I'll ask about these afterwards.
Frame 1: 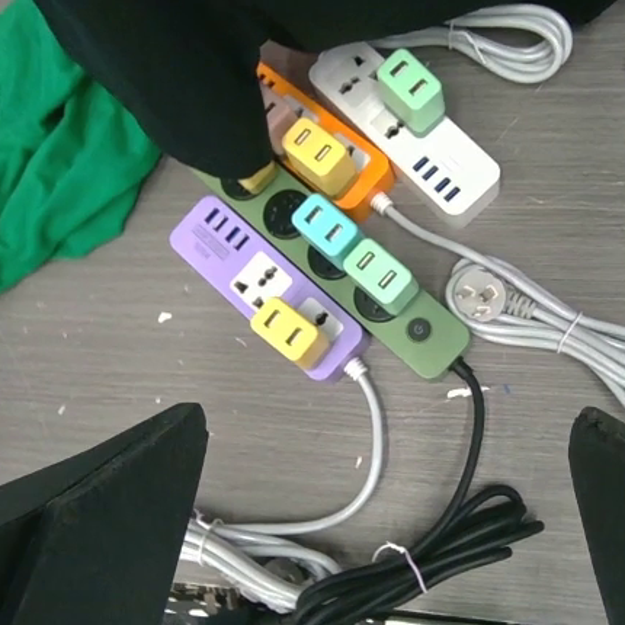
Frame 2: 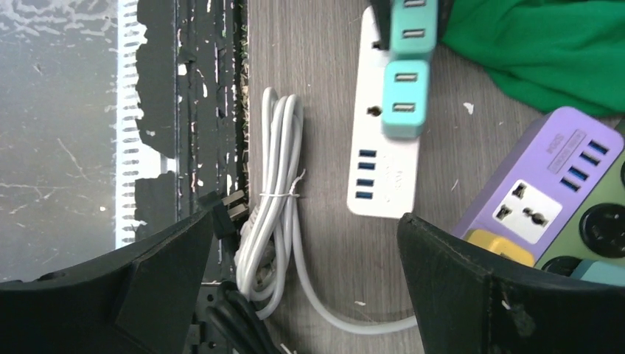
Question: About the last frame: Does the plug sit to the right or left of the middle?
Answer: right

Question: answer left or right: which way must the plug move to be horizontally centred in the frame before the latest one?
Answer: left

